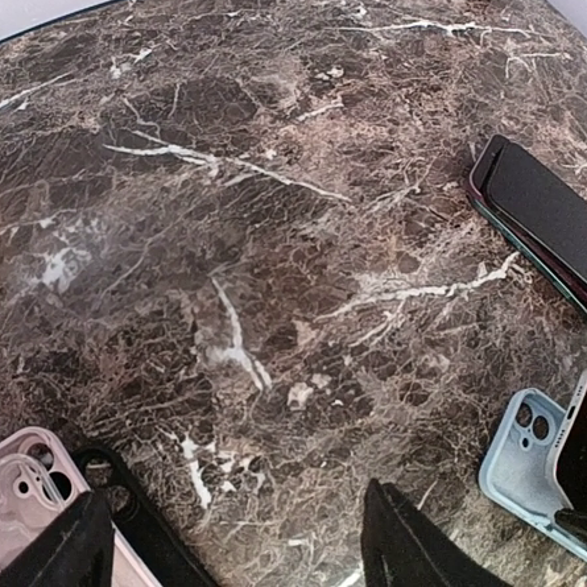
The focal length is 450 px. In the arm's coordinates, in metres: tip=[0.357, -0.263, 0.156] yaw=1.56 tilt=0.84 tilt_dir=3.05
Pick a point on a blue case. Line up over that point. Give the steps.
Blue case: pixel (523, 461)
Where the gripper would land: (215, 484)
Offset right in the image ≈ 0.193 m
Offset up in the image ≈ -0.006 m (measured in the arm's xy plane; from this camera angle, the point appears above the landing spot)
Image right, in the arm's axes = (cos(yaw), sin(yaw)) = (cos(1.56), sin(1.56)) = (0.011, 1.000)
Image up, in the arm's axes = (-sin(yaw), cos(yaw)) = (-1.000, 0.011)
Move = offset right · image right + offset up · image up = 0.193 · (0.011, 1.000) + (-0.006) · (-1.000, 0.011) = (0.008, 0.193) m
Target = tip + move = (0.357, -0.263) + (0.008, 0.193) = (0.365, -0.070) m
Length of the move = √(0.008² + 0.193²) = 0.193 m
Lined up to begin with (within 0.02 m)? 0.193 ≥ 0.02, so no
